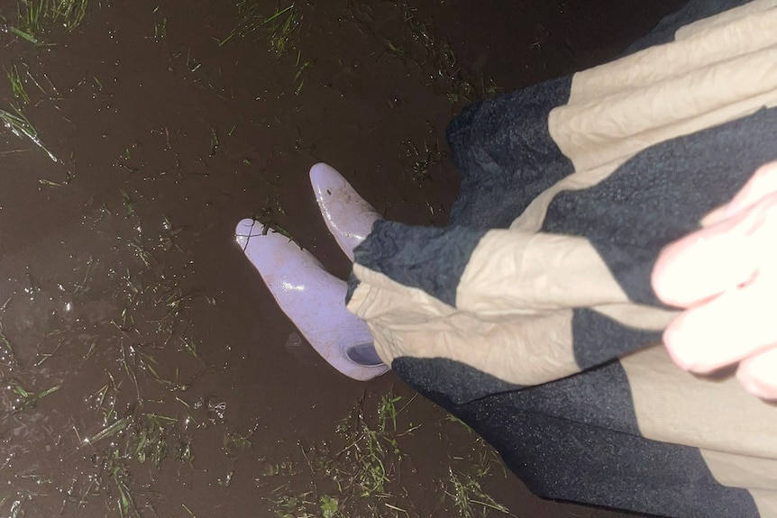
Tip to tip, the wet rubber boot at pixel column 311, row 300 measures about twenty-six centimetres.
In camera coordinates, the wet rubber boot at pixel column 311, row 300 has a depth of ninety-five centimetres.
